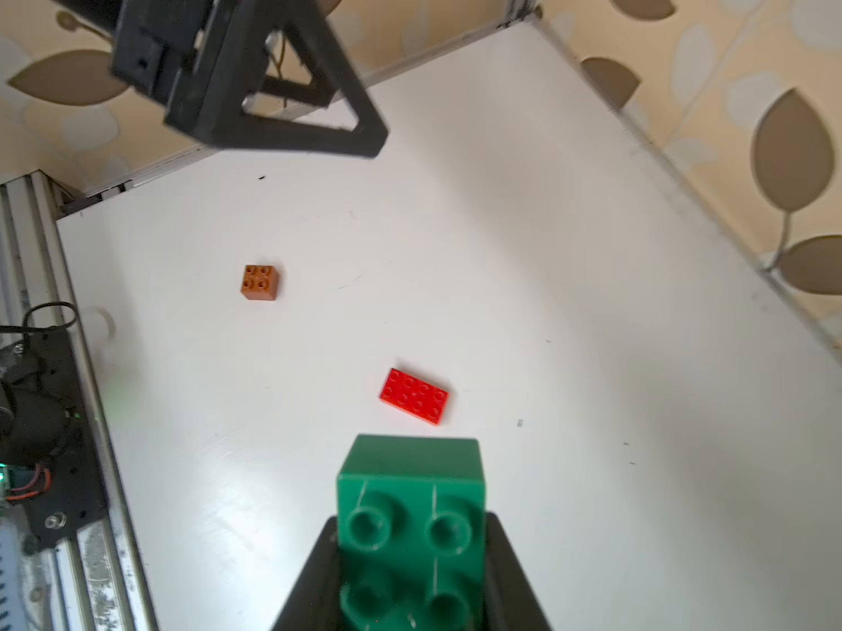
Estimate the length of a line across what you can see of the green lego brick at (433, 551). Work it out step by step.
True size: about 3.1 cm
Endpoints: (341, 551), (484, 551)
Apparent size = 484 - 341 = 143 px
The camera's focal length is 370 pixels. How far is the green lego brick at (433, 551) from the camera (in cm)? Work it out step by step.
Distance = focal length * true size / apparent size = 370 * 3.1 / 143 = 8.0 cm
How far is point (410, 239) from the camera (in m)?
0.444
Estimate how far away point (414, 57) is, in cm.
59.3
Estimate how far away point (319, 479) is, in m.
0.362
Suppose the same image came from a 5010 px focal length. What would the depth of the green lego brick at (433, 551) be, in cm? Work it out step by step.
Distance = focal length * true size / apparent size = 5010 * 3.1 / 143 = 108.6 cm
